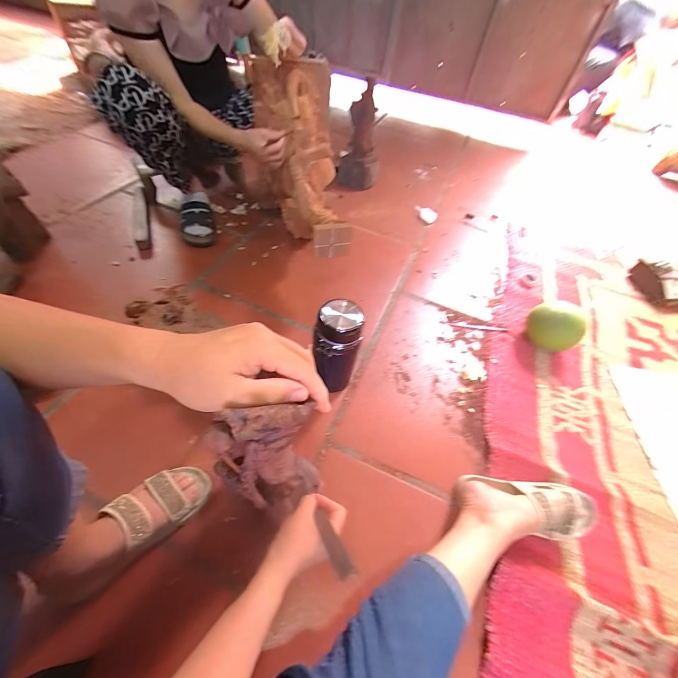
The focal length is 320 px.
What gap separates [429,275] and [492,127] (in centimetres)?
125.4

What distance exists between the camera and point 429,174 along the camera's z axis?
1.428 meters

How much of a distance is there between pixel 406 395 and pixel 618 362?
61.4cm

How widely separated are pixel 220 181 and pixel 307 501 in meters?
1.205

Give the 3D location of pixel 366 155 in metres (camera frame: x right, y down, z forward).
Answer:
(0.108, -0.709, 1.229)

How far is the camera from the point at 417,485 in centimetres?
60.6

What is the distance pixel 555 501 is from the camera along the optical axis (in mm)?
531

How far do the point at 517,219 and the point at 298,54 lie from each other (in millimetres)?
1011

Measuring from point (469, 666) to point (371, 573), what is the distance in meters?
0.175

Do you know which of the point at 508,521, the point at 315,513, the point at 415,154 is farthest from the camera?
the point at 415,154

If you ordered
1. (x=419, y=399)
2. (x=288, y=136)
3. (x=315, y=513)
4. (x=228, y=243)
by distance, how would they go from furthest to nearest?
(x=228, y=243)
(x=288, y=136)
(x=419, y=399)
(x=315, y=513)

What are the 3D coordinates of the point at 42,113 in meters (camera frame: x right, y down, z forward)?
(-1.194, -0.909, 1.284)

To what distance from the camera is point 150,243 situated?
92.3cm

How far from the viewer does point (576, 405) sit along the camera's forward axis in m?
0.755

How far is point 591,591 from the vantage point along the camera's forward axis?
0.527 meters

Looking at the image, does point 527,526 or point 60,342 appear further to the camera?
point 527,526

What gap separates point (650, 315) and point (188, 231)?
143.6 cm

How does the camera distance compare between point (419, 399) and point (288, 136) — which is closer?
point (419, 399)

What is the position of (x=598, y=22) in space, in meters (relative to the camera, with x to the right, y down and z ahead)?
(1.141, -1.389, 1.394)

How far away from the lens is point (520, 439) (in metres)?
0.688

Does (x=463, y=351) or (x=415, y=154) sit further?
(x=415, y=154)

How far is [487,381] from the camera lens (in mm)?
770

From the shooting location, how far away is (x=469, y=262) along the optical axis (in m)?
1.069
